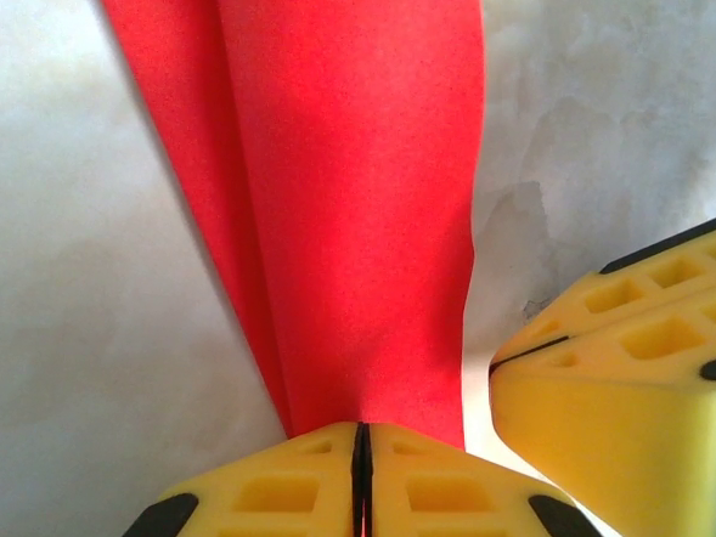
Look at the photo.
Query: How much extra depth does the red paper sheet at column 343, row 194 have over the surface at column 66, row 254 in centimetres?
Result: 2.2 cm.
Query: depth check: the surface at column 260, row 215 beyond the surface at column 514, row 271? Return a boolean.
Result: False
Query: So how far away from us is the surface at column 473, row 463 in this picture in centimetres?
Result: 7.2 cm.
